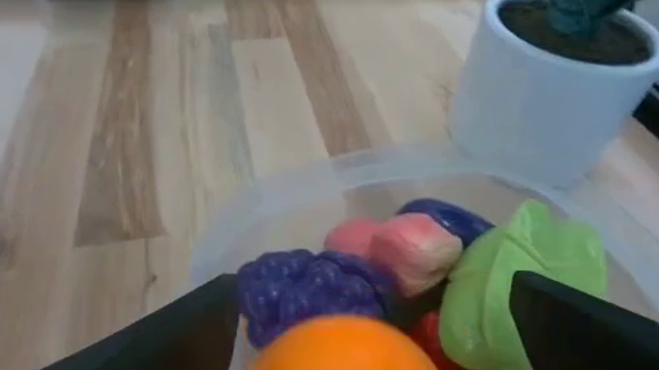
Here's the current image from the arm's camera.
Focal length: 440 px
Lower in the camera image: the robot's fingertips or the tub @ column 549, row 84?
the robot's fingertips
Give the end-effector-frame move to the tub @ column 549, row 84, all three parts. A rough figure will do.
right: 0.09 m, up: 0.04 m and forward: 0.12 m
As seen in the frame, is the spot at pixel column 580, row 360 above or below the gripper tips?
below
